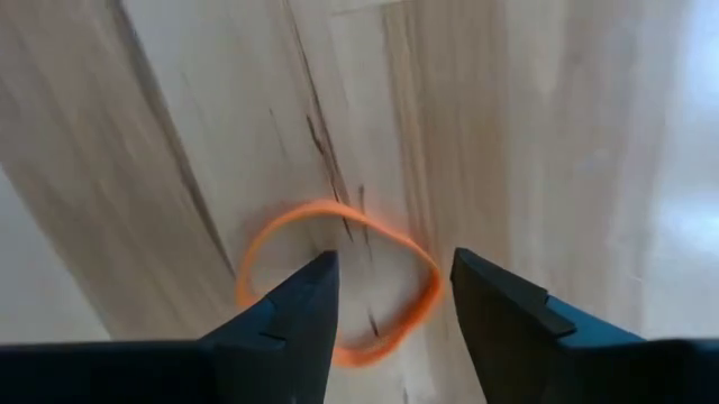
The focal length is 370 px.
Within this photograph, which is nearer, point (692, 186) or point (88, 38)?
point (88, 38)

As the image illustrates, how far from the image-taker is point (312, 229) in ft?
0.352

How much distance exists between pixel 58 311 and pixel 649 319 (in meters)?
0.205

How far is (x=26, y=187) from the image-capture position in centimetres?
9.3

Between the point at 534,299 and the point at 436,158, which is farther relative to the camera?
the point at 436,158

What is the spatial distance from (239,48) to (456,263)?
0.078m

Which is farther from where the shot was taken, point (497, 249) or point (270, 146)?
point (497, 249)

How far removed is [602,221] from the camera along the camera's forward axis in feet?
0.392

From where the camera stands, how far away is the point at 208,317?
11.5 cm

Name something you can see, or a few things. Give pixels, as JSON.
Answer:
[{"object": "orange rubber band", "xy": [338, 282]}]

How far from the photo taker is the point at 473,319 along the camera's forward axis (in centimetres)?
8.8

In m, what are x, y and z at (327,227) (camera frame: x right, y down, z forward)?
(-0.012, 0.007, 0.108)

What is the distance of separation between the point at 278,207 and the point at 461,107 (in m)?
0.058

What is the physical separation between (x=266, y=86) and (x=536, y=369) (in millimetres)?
84

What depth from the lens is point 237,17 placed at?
0.084 m

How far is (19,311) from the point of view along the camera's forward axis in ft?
0.348

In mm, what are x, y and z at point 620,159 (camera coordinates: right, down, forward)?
(78, -13, 111)

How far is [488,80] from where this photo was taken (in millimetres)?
96
